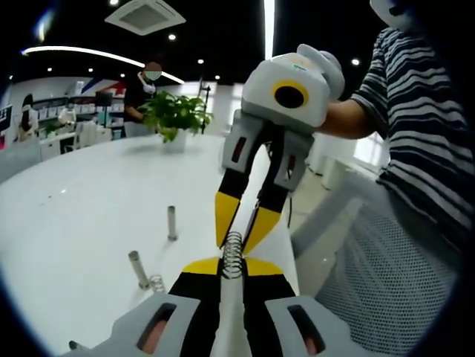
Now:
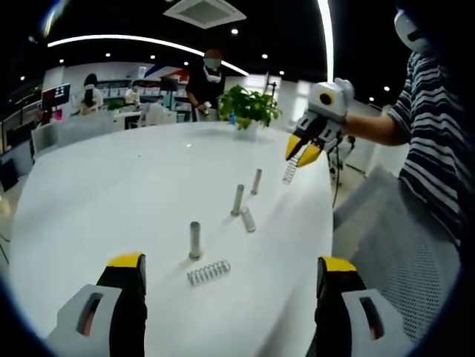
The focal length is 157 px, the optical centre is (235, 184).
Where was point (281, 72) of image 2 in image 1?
[217, 77]
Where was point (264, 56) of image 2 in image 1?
[200, 61]
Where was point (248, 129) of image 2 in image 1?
[175, 139]
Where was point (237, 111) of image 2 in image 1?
[162, 121]
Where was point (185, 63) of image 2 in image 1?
[122, 75]
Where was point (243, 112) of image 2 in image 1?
[168, 121]
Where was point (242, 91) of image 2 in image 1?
[167, 96]
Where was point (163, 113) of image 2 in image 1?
[96, 132]
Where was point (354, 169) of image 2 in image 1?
hidden
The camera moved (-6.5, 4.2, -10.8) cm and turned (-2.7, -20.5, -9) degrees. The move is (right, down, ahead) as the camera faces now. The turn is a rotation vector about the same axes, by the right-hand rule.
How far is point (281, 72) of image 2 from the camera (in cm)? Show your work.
Match in image 1: (217, 77)
Lens distortion: too large to triangulate
Depth ~ 362.7 cm
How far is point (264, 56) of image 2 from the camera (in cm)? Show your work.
Match in image 1: (200, 61)
Lens distortion: too large to triangulate
Depth ~ 330.3 cm
